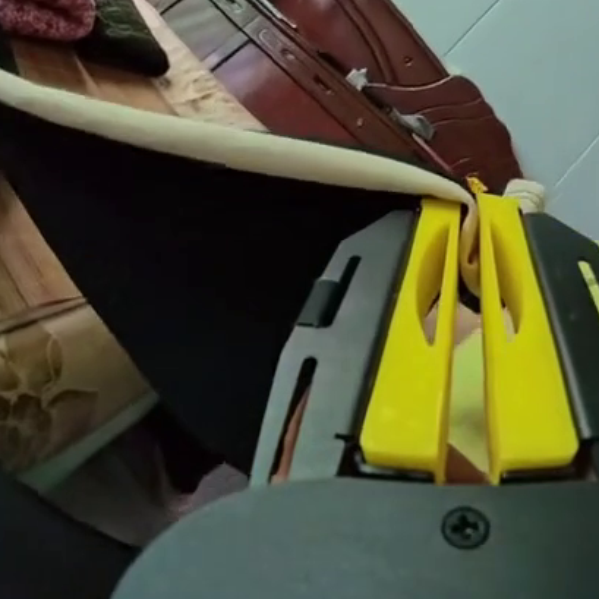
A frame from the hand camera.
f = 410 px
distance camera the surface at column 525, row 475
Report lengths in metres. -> That's 0.060 m.
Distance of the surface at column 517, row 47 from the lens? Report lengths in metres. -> The camera is 1.076 m from the surface at column 517, row 47.
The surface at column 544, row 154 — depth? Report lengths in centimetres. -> It's 114.5 cm away.
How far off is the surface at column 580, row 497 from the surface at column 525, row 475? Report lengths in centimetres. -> roughly 1.4 cm
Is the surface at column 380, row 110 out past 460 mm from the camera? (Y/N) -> Y
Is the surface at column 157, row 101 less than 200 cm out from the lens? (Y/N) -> Y
